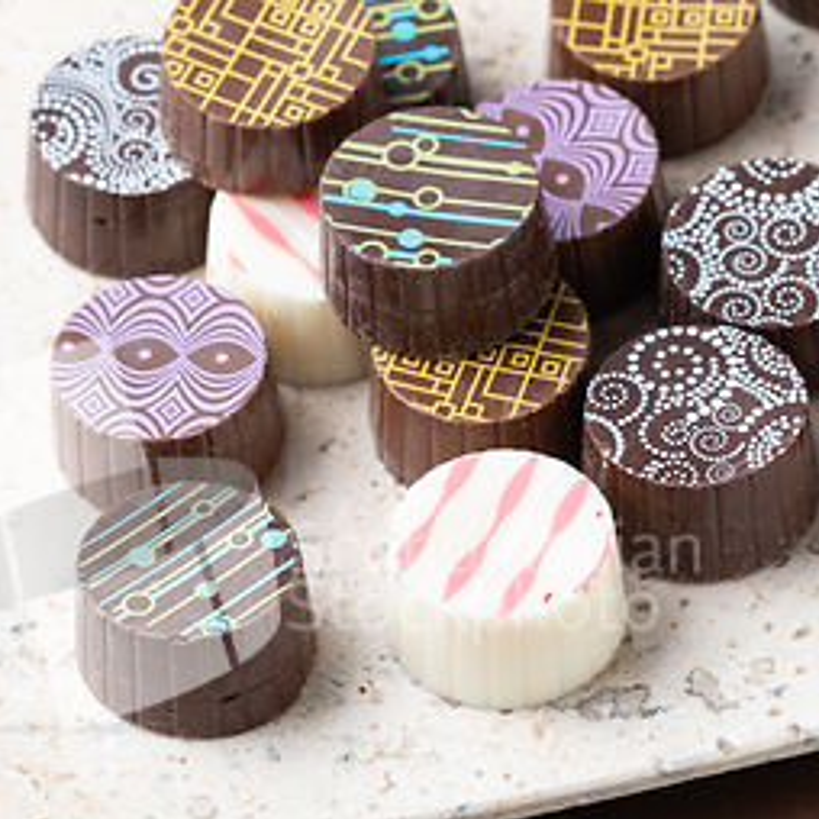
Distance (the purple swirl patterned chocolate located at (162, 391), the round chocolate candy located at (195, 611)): 0.04 meters
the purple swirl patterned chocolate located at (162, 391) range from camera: 0.38 meters
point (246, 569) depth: 0.36 meters
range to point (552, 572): 0.36 meters
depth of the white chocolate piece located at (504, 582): 0.36 meters
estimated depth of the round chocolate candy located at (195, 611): 0.35 meters
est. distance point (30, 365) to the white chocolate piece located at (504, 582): 0.08 meters
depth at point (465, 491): 0.36 meters
